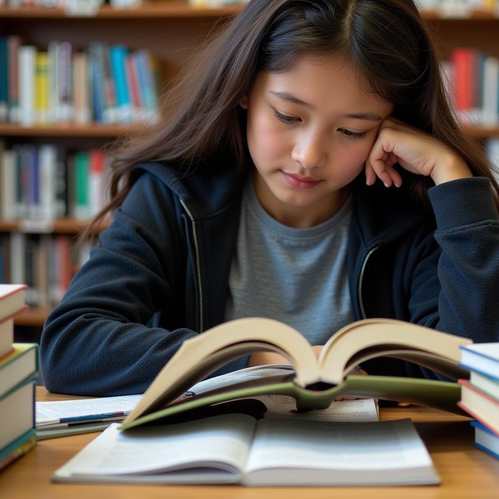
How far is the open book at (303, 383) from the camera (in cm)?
67.1
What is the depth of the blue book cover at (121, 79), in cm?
279.7
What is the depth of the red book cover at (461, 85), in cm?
277.5
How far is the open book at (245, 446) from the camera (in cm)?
62.0
